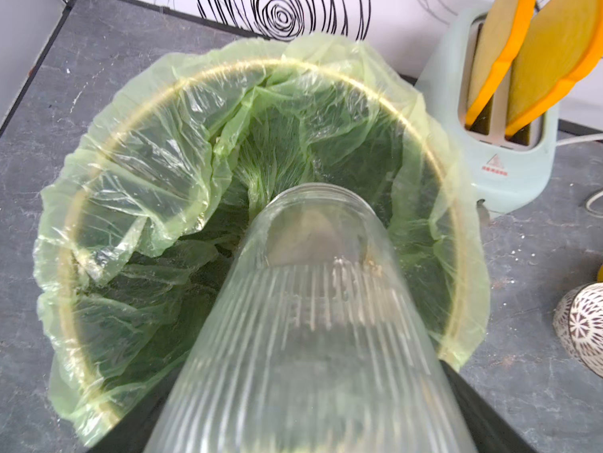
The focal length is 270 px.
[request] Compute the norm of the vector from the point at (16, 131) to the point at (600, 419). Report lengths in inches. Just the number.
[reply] 38.3
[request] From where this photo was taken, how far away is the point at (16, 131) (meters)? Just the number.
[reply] 0.455
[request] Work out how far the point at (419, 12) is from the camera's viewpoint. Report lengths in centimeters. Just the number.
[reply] 38.9
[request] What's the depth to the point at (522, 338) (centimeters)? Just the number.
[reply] 38.2
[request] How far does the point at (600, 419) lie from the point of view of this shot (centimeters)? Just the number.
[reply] 36.1
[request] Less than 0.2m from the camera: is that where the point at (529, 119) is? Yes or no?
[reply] No
